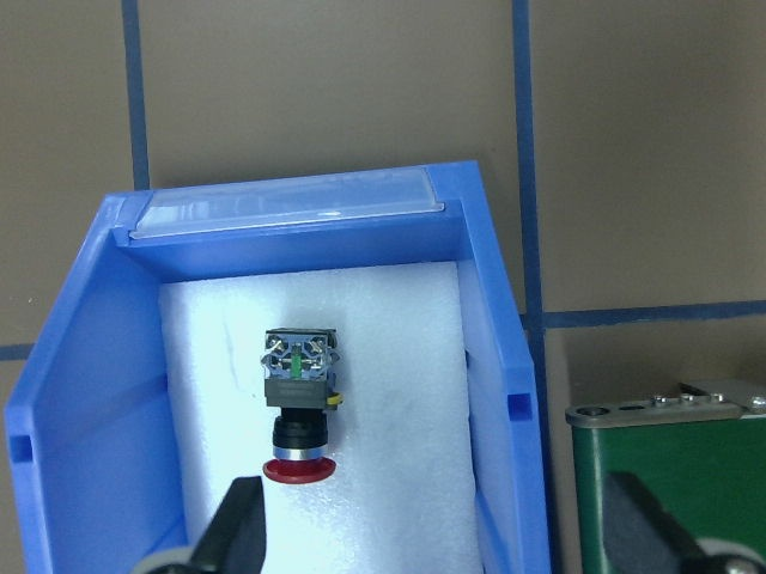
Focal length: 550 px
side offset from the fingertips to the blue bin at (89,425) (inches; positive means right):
-5.8
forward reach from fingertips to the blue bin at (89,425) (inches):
3.5
